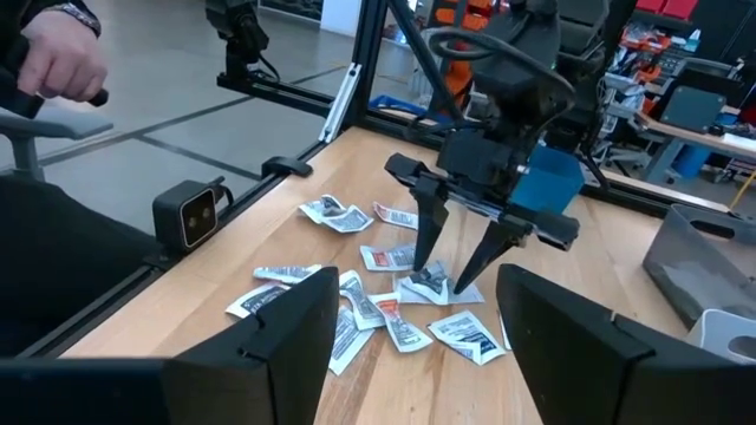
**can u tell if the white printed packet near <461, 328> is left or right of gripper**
Right, that's it.

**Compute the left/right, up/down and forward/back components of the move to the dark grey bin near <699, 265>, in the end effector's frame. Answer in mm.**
It's 314 millimetres right, 132 millimetres down and 251 millimetres forward.

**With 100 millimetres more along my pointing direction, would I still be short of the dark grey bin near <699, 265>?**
Yes.

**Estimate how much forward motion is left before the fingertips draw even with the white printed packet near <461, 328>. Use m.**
Something like 0.172 metres.

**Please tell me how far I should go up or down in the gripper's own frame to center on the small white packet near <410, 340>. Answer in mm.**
Move the gripper 141 millimetres down.

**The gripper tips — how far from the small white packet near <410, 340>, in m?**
0.205 metres away.

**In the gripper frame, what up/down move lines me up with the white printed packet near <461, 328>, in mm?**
The gripper should go 150 millimetres down.

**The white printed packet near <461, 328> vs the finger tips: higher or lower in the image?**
The white printed packet near <461, 328> is lower in the image.

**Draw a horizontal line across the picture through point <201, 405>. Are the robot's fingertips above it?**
Yes.

